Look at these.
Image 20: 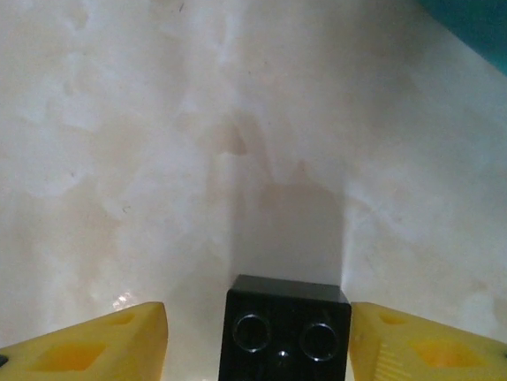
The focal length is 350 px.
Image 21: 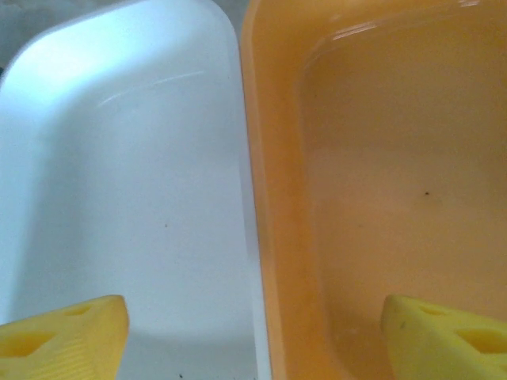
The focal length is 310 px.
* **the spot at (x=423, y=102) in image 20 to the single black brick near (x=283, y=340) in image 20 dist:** 0.079 meters
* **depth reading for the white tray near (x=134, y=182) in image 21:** 0.228 meters
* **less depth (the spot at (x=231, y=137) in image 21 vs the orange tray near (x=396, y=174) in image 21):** The orange tray near (x=396, y=174) in image 21
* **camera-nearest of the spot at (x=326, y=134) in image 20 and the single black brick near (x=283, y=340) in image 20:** The single black brick near (x=283, y=340) in image 20
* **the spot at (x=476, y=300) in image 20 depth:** 0.100 meters
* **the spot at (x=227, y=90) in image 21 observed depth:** 0.218 meters
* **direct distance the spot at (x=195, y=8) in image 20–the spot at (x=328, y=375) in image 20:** 0.113 meters
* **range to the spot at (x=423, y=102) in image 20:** 0.103 meters
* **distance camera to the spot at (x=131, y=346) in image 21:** 0.214 meters
